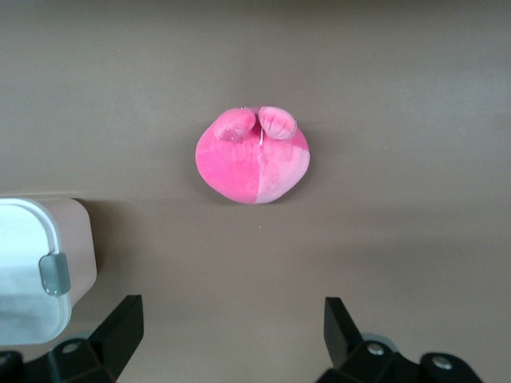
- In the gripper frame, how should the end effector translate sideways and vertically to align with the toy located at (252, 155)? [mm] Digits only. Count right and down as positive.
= 7, -79
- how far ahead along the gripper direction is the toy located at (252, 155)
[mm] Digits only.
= 300
